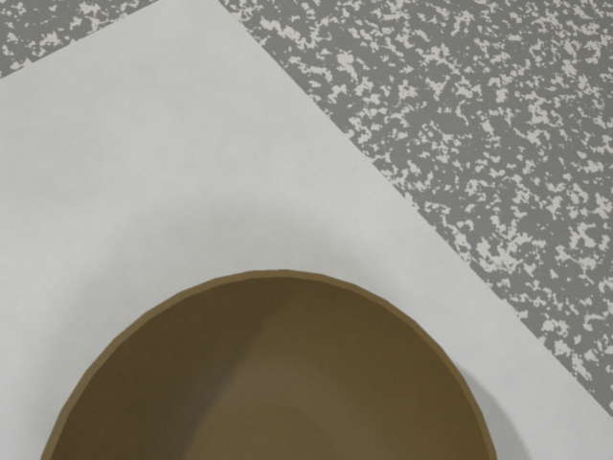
excess range of the point at (x=415, y=201) relative to the point at (x=185, y=430): 6.8 cm
excess range of the point at (x=379, y=110) relative to the point at (x=346, y=304): 9.3 cm
excess range of the point at (x=494, y=129) relative to the point at (x=0, y=405): 9.9 cm
estimated 3D distance, the point at (x=0, y=405) to the point at (x=572, y=87): 36.4 cm
